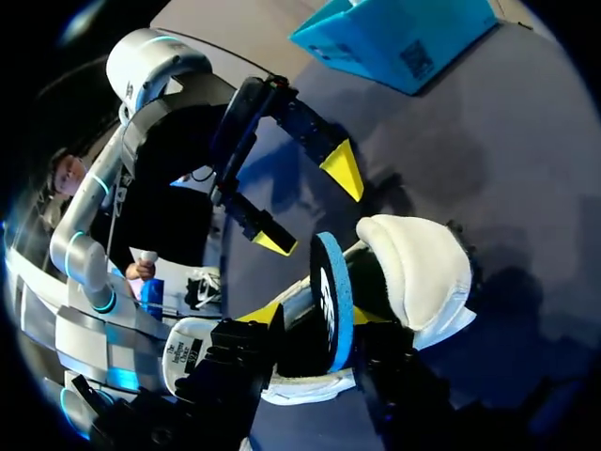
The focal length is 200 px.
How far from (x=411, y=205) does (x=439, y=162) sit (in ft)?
0.18

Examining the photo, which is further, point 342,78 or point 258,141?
point 258,141

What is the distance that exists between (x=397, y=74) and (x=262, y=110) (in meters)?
0.18

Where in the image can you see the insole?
(331,298)

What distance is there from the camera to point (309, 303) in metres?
0.12

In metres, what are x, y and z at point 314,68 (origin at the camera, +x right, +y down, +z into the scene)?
(0.002, -0.532, 0.485)

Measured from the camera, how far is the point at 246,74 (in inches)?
40.20

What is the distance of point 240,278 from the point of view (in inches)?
16.98

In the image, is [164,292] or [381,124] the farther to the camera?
[164,292]

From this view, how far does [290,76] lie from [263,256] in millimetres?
1395

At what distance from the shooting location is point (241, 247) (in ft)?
1.54

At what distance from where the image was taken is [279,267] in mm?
320

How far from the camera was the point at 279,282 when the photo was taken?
12.16 inches

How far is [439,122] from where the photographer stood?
162 mm

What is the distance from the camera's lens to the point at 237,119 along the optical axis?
129mm

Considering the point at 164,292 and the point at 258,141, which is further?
the point at 164,292

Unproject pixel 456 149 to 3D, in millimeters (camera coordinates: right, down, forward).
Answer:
(141, -80, 145)

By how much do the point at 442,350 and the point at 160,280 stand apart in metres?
2.94
